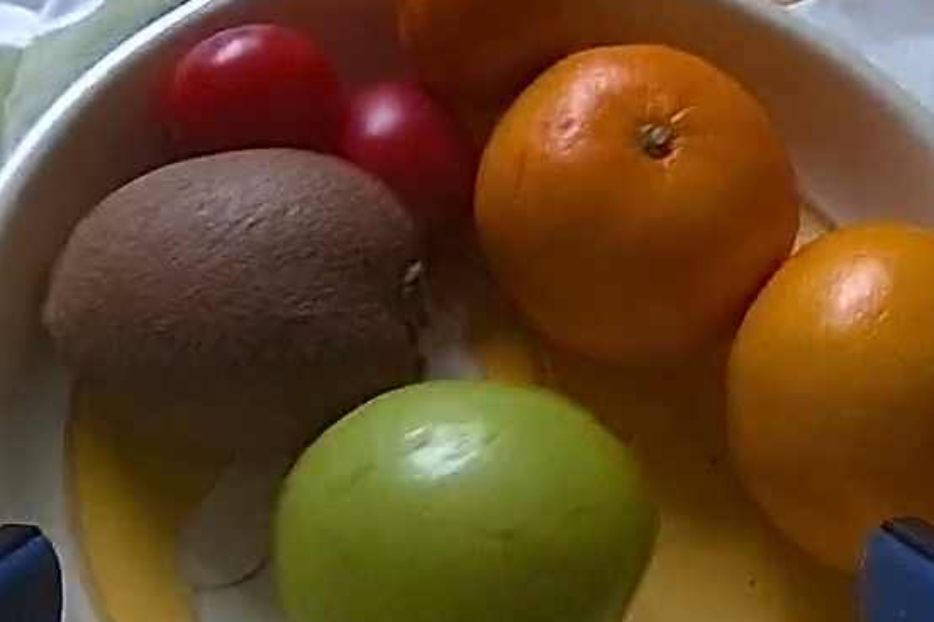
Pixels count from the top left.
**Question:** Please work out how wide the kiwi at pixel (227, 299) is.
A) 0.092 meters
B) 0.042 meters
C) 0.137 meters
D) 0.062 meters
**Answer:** D)

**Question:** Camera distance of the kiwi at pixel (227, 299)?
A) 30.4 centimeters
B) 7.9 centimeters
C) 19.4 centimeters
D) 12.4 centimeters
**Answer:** C)

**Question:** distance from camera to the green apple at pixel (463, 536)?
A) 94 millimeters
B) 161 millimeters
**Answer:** B)

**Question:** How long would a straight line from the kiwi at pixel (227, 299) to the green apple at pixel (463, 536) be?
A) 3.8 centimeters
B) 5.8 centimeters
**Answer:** B)

